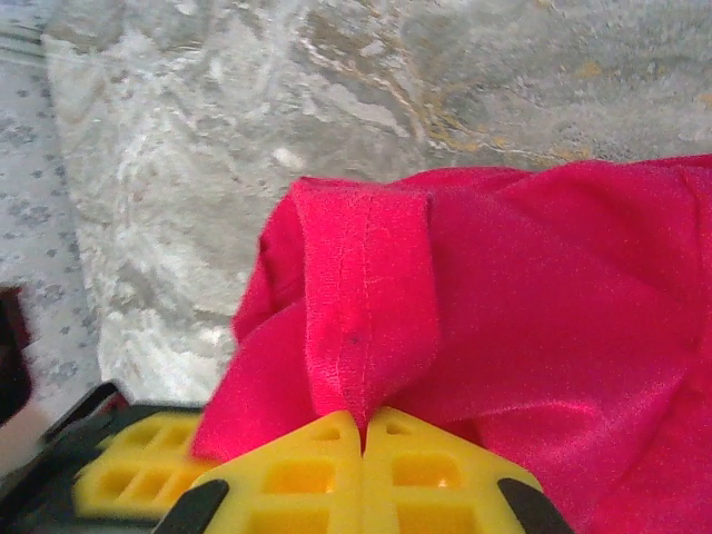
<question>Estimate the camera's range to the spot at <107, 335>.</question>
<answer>The spot at <107, 335> is at a depth of 0.570 metres.</answer>
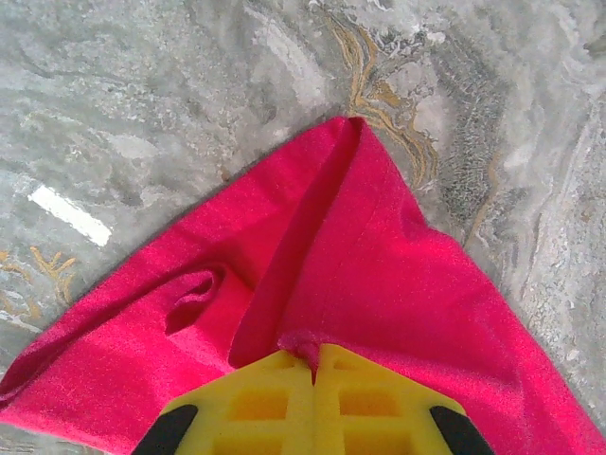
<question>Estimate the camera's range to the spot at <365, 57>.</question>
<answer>The spot at <365, 57> is at a depth of 0.137 metres.</answer>
